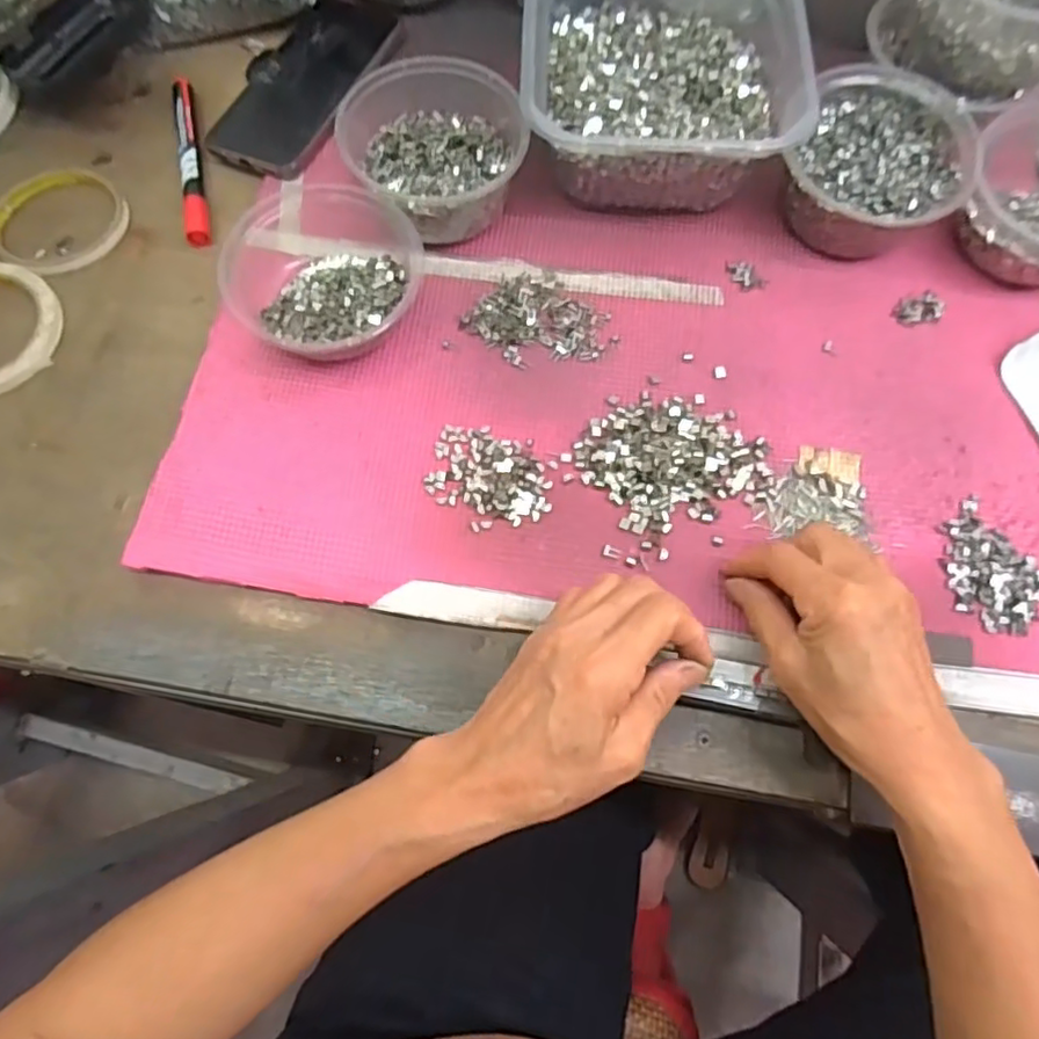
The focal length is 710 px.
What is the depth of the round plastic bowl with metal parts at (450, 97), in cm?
45.5
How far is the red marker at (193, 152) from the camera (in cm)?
49.3
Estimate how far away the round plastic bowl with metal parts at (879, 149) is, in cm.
45.5
